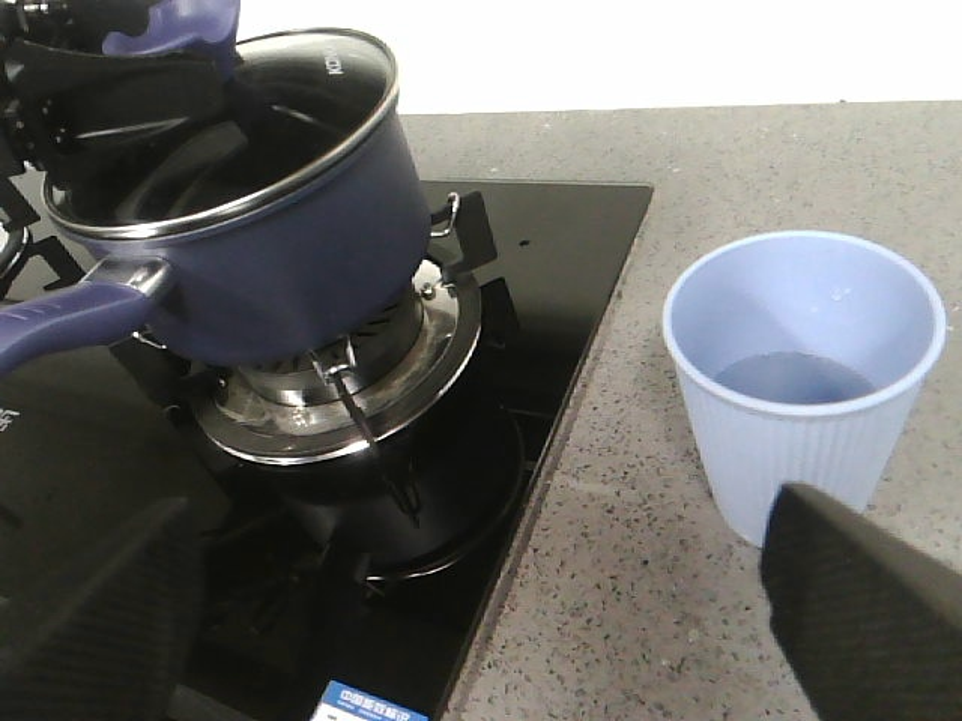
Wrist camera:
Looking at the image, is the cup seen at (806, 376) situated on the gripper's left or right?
That's right.
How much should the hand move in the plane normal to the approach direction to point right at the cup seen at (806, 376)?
It's 126 mm right and 42 mm down in the gripper's frame.
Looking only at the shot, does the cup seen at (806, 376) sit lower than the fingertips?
No.
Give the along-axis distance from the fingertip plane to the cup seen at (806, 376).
Something like 165 mm.
